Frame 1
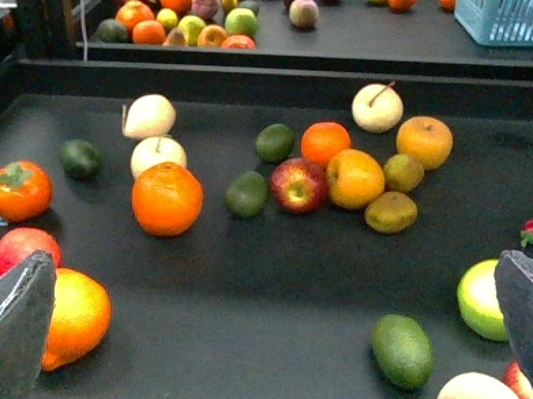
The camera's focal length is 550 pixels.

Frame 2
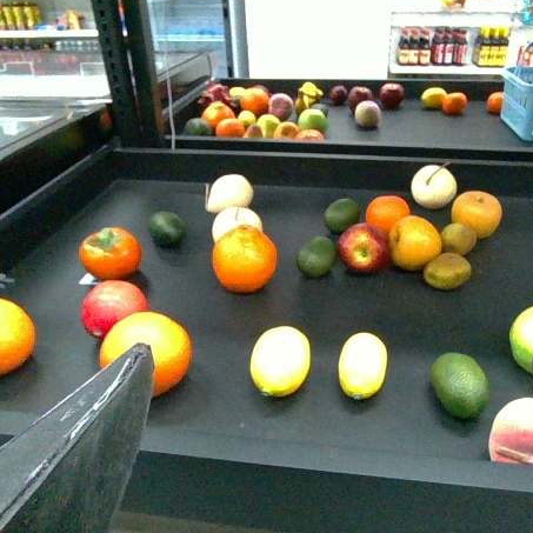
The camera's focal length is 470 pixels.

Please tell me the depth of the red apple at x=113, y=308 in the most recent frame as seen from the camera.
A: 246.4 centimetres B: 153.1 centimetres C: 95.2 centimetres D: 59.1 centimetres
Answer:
D
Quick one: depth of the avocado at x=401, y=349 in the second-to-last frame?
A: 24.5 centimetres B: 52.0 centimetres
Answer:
B
